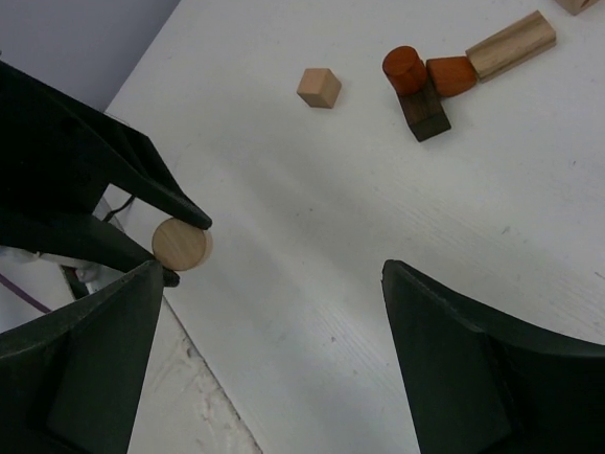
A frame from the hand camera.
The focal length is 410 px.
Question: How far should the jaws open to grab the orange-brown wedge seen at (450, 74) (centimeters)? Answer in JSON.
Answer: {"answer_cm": 3.6}

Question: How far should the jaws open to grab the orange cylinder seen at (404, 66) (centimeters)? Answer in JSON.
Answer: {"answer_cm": 2.6}

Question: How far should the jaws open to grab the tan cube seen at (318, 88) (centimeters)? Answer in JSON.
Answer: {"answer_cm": 4.1}

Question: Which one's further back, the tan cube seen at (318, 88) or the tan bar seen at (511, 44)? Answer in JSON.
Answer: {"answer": "tan cube"}

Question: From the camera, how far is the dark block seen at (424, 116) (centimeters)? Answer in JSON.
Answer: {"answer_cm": 32.6}

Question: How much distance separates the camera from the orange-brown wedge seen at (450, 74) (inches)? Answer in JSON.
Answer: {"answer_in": 13.2}

